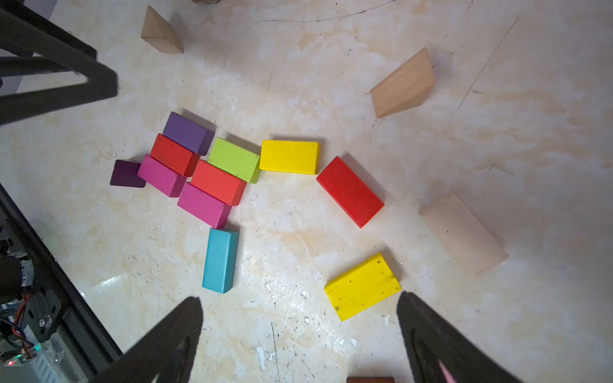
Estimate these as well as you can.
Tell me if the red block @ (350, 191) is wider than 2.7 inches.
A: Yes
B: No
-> B
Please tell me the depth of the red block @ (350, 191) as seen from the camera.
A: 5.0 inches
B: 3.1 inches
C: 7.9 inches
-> C
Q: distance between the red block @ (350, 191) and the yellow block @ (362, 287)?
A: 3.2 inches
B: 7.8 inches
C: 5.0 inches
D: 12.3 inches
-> A
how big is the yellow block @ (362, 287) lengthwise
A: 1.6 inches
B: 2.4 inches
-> B
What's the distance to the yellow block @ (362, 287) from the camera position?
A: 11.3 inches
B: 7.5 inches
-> B
